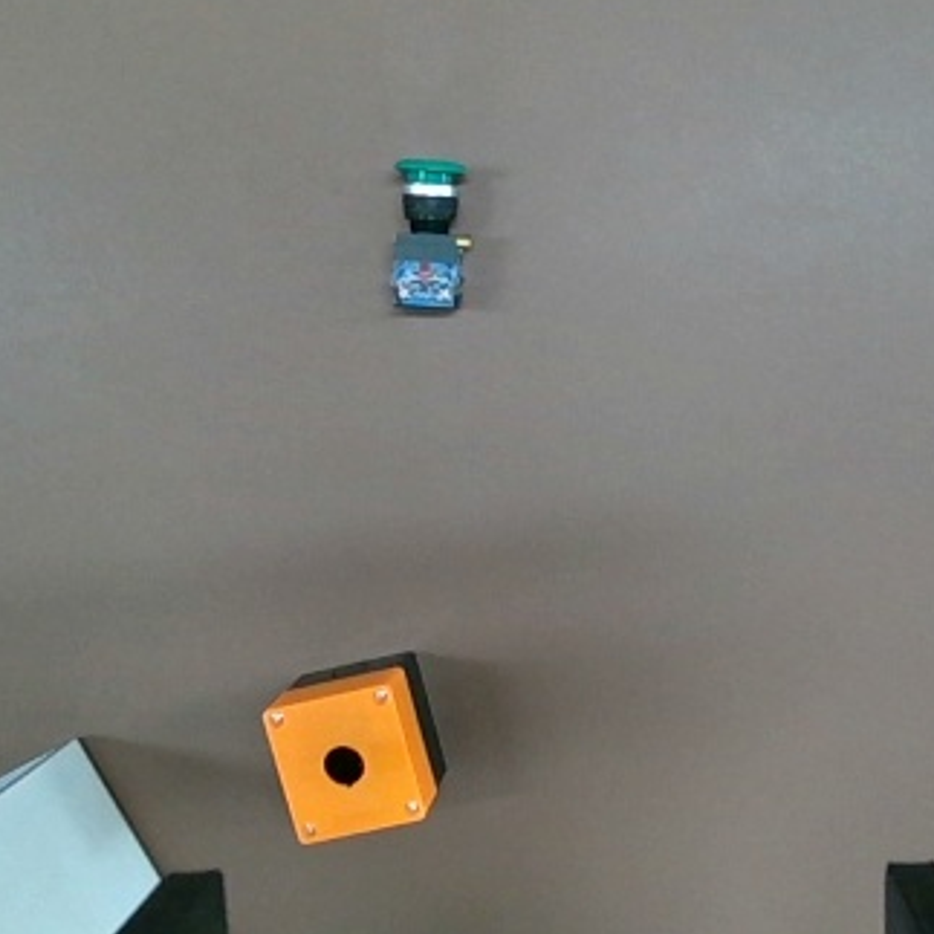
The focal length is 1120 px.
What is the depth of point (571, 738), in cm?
65.3
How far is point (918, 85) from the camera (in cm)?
59.4
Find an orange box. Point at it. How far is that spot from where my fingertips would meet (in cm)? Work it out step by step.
Where the fingertips would meet: at (557, 886), depth ≈ 16.4 cm
Orange box: at (351, 733), depth ≈ 59.4 cm
Forward = object depth − fingertip depth = 59.4 − 16.4 = 43.0 cm
Right of the fingertips ≈ -13.8 cm
Down from the fingertips ≈ 7.5 cm
Distance = √(forward² + right² + down²) = √(43.0² + (-13.8)² + 7.5²) = 45.8 cm
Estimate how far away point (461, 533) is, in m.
0.638
